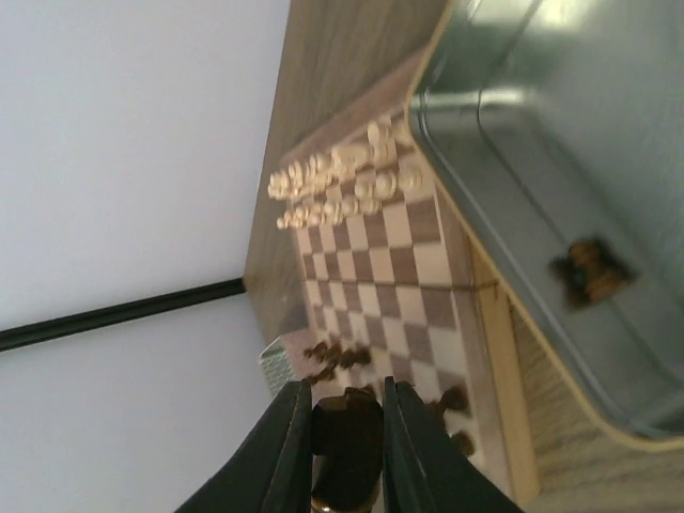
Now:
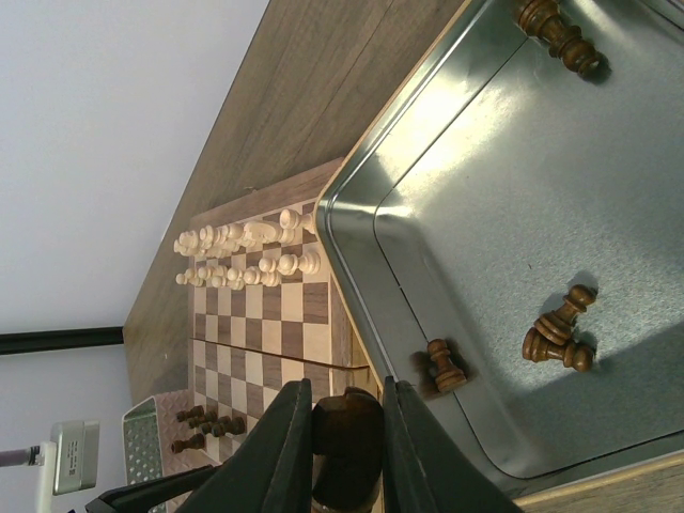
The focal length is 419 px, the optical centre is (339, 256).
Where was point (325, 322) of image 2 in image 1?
[437, 241]
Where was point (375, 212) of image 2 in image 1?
[478, 102]
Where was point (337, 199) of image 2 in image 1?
[430, 95]
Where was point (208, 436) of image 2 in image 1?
[337, 369]
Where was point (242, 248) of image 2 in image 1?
[334, 179]
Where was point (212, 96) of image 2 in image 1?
[273, 24]
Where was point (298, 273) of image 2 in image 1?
[399, 192]
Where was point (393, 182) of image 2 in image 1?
[497, 57]
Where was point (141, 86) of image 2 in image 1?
[202, 32]
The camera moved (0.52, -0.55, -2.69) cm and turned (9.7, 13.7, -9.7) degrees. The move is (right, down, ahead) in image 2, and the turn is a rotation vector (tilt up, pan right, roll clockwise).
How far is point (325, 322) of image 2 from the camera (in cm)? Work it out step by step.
Match in image 1: (437, 241)
Lens distortion: small
Corrected for the turn = (437, 241) rotated by (-9.7, -13.7, 9.7) degrees = (331, 320)
Parallax in x = 331 - 325 = 6 px, too small to triangulate
Depth: about 29.5 cm
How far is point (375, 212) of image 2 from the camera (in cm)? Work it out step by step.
Match in image 1: (478, 102)
Lens distortion: small
Corrected for the turn = (478, 102) rotated by (-9.7, -13.7, 9.7) degrees = (386, 199)
Parallax in y = 199 - 212 = -13 px
Pixels from centre = 199 - 256 = -57 px
Depth = (focal length * move down - pixels from centre * move ahead) / parallax = (419 * (-0.55) - (-57) * (-2.69)) / (-13) = (-230.45 - 153.33) / (-13) = -383.78 / (-13) = 29.5 cm
